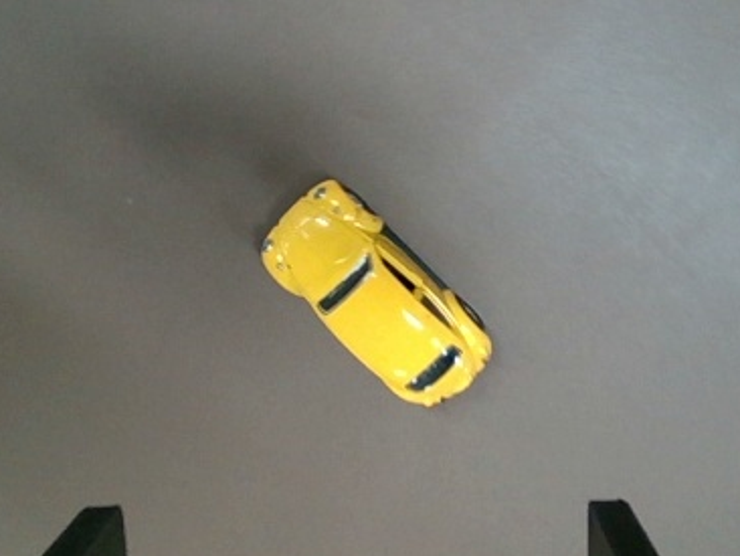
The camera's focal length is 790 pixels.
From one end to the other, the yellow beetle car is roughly 9.9 cm.
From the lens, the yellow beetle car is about 29.8 cm away.
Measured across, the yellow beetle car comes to 4.4 cm.
